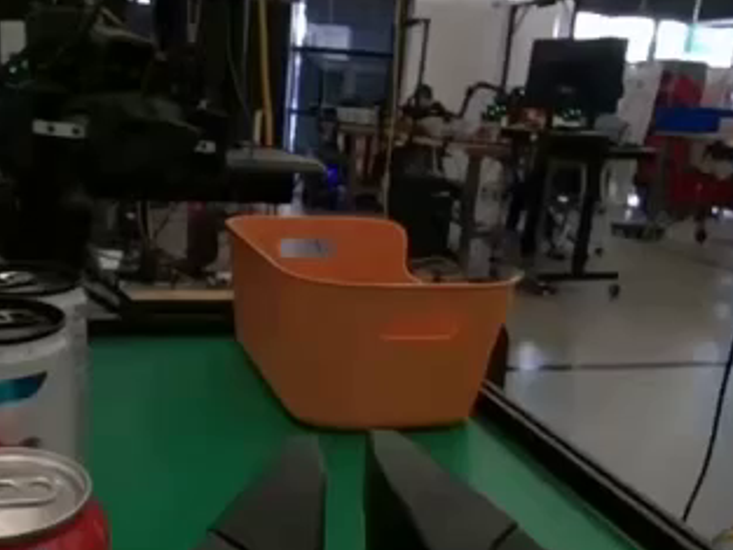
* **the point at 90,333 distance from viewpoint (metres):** 0.72
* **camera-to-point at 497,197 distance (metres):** 5.32
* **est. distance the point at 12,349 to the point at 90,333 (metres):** 0.50
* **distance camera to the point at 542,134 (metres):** 4.66
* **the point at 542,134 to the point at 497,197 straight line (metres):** 0.73
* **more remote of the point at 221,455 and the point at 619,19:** point at 619,19
